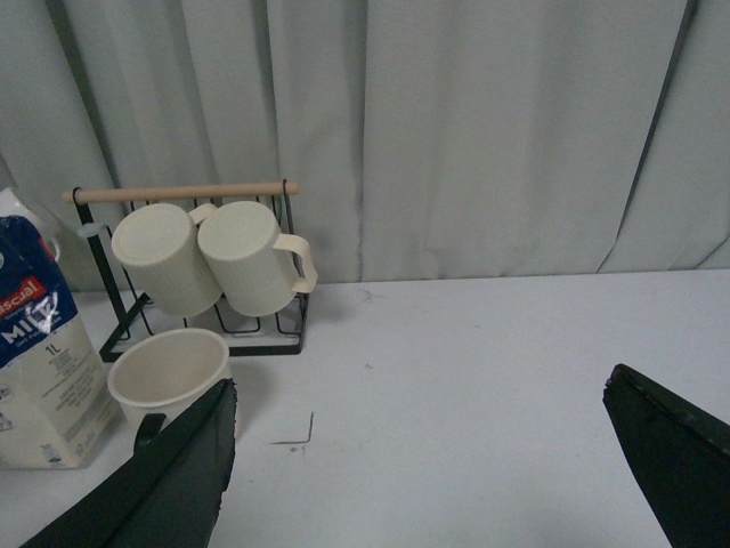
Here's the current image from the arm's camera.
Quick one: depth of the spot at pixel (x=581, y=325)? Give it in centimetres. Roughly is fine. 54
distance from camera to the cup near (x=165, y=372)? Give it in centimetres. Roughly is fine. 42
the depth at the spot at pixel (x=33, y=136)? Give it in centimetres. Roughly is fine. 49
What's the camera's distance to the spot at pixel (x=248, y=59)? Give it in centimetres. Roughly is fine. 45
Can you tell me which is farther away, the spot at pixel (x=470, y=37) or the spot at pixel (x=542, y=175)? spot at pixel (x=542, y=175)
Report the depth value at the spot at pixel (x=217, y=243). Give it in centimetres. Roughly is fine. 41
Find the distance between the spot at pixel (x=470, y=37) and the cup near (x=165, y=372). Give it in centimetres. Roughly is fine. 44
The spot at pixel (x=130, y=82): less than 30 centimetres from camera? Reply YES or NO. NO.
